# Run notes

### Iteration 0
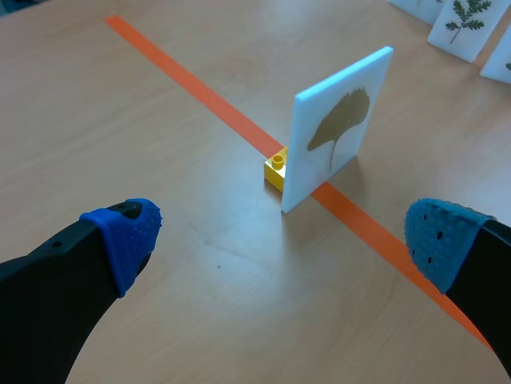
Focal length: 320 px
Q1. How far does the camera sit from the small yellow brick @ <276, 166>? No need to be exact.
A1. Looks like 24 cm.

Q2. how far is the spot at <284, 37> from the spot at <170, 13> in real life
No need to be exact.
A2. They're about 15 cm apart.

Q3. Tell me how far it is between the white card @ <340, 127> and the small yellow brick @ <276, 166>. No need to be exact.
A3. Looks like 6 cm.

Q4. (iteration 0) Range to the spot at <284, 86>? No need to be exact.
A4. Looks like 32 cm.

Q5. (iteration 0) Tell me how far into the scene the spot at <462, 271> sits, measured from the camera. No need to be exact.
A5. It's 8 cm away.


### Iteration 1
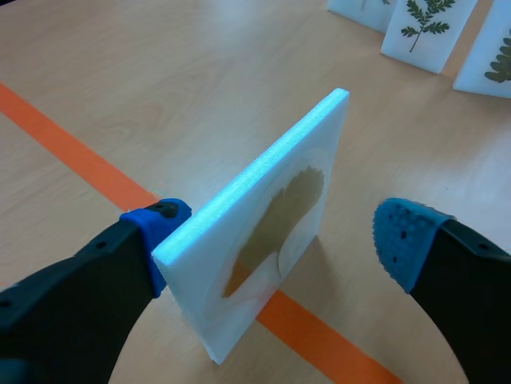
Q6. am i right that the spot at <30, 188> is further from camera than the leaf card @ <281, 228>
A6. Yes.

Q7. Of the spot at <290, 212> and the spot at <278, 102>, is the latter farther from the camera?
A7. Yes.

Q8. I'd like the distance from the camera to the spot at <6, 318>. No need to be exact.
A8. Somewhere near 6 cm.

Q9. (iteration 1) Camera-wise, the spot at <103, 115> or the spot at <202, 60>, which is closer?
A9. The spot at <103, 115>, by the look of it.

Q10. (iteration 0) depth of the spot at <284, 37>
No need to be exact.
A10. Estimated at 37 cm.


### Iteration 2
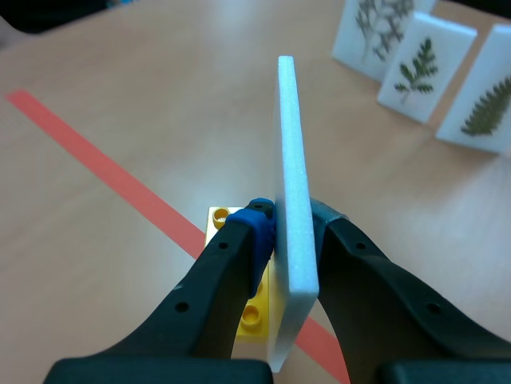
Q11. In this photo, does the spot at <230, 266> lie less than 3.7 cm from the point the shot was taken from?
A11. No.


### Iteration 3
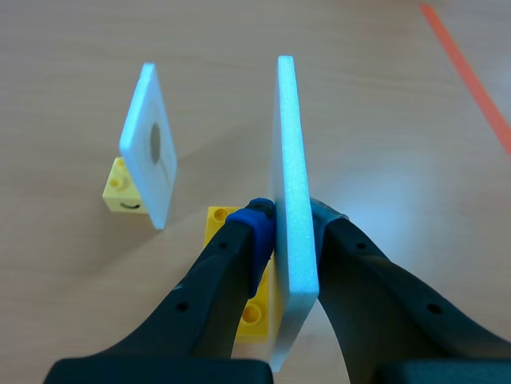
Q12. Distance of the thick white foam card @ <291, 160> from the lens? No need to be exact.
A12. Approximately 10 cm.

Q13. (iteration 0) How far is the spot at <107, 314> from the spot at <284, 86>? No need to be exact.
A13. About 26 cm, straight-line.

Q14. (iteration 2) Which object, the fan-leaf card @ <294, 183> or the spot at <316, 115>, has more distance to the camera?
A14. The spot at <316, 115> is the farther one.

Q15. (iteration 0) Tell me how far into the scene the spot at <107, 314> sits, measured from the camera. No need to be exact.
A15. Its depth is about 20 cm.

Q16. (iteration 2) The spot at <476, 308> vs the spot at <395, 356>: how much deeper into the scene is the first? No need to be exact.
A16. Looks like 14 cm.

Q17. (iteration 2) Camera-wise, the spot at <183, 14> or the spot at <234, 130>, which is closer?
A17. The spot at <234, 130> is closer to the camera.

